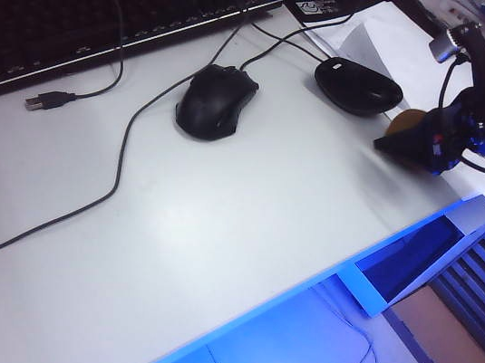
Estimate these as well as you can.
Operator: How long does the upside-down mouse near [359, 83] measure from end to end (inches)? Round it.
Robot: It's 4 in long.
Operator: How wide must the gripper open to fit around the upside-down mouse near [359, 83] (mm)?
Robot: About 59 mm, judging by the image.
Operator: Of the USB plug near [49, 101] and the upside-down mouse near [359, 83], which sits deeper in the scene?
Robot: I'd go with the upside-down mouse.
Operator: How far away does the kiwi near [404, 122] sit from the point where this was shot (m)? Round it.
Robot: Approximately 0.44 m.
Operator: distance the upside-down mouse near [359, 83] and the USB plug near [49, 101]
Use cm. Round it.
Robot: It's about 33 cm.
